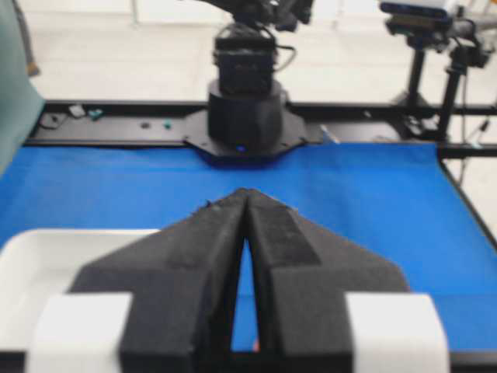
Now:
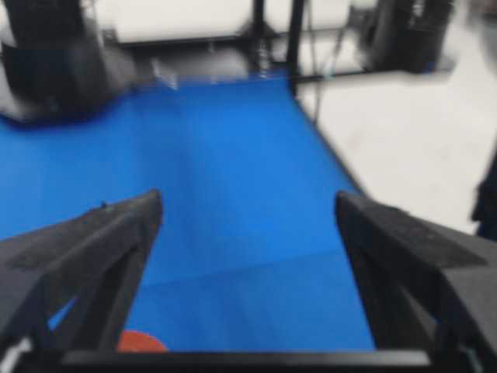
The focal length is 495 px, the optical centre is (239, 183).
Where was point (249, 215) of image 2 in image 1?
[397, 251]
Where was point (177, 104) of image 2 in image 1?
[338, 156]
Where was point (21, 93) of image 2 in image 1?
[216, 134]
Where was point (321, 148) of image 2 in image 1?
[465, 206]
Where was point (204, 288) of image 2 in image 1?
hidden
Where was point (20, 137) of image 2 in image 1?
[213, 168]
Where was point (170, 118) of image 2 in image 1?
[332, 166]
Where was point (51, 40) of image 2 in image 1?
[248, 95]
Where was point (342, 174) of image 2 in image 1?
[484, 230]
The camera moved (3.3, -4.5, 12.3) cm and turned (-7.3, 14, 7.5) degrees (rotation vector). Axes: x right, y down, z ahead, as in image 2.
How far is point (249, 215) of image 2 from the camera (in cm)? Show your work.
Match in image 1: (397, 251)
Lens distortion: small
Corrected for the turn = (397, 251) rotated by (7.3, -14, -7.5) degrees = (274, 173)
Parallax in y = 173 - 215 = -42 px
Pixels from centre = 173 - 183 = -10 px
Depth = (focal length * move down - pixels from centre * move ahead) / parallax = (495 * (-4.5) - (-10) * 12.3) / (-42) = (-2227.5 - (-123)) / (-42) = -2104.5 / (-42) = 50.1 cm
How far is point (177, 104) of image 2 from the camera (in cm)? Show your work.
Match in image 1: (338, 156)
Lens distortion: small
Corrected for the turn = (338, 156) rotated by (7.3, -14, -7.5) degrees = (208, 88)
Parallax in x = 208 - 177 = 31 px
Pixels from centre = 208 - 239 = -31 px
Depth = (focal length * move right - pixels from centre * move ahead) / parallax = (495 * 3.3 - (-31) * 12.3) / 31 = (1633.5 - (-381.3)) / 31 = 2014.8 / 31 = 65.0 cm
